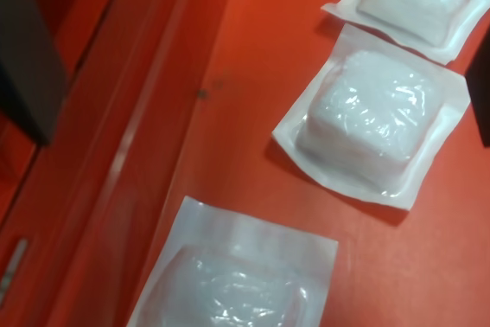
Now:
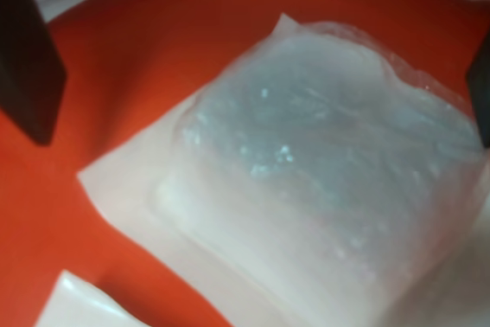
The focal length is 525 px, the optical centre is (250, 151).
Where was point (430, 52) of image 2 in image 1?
out of view
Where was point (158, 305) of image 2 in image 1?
out of view
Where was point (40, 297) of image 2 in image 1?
out of view
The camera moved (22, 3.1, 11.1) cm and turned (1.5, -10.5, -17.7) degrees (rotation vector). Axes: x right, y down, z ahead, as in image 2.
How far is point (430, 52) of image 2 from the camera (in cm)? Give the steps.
Match in image 1: out of view, so can't triangulate
Depth ≈ 14.2 cm
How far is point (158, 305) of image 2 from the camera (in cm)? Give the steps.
Match in image 1: out of view, so can't triangulate
Depth ≈ 10.4 cm
